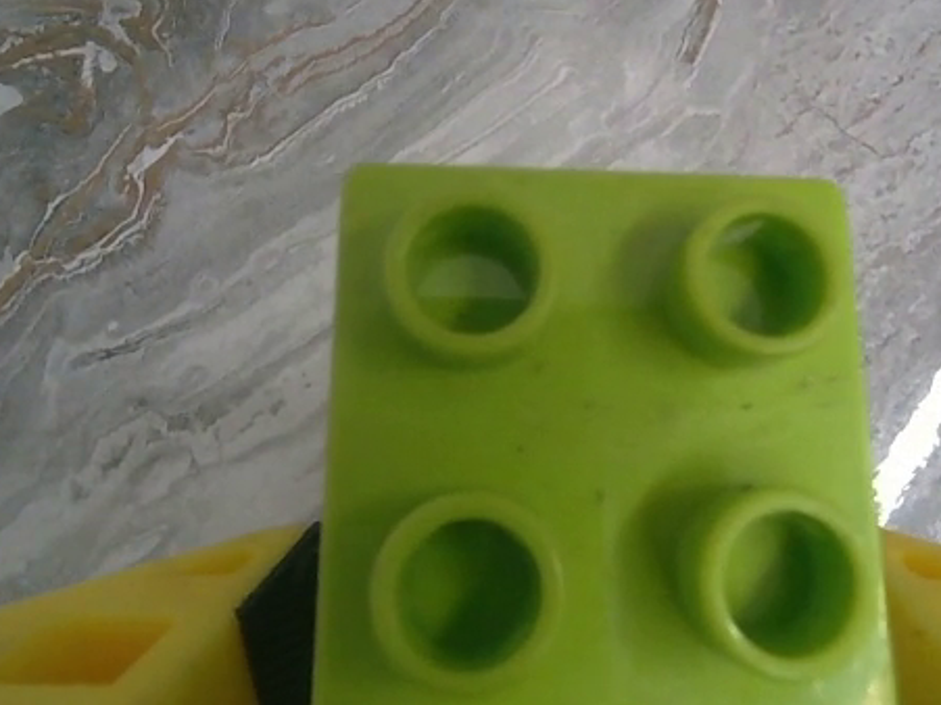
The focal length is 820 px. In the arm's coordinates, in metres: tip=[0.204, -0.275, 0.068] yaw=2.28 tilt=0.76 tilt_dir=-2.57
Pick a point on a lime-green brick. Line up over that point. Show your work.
Lime-green brick: pixel (601, 543)
Where the gripper would land: (574, 571)
Offset right in the picture ≈ -0.003 m
Offset up in the picture ≈ 0.004 m
Picture right, in the arm's axes = (cos(yaw), sin(yaw)) = (cos(2.28), sin(2.28)) = (-0.651, 0.759)
Picture up, in the arm's axes = (-sin(yaw), cos(yaw)) = (-0.759, -0.651)
Move = offset right × picture right + offset up × picture up = -0.003 × (-0.651, 0.759) + 0.004 × (-0.759, -0.651) = (-0.001, -0.005) m
Goal = tip + move = (0.204, -0.275) + (-0.001, -0.005) = (0.203, -0.280) m
Distance to move = √((-0.001)² + (-0.005)²) = 0.005 m
Lined up already (within 0.02 m)? 0.005 < 0.02, so yes
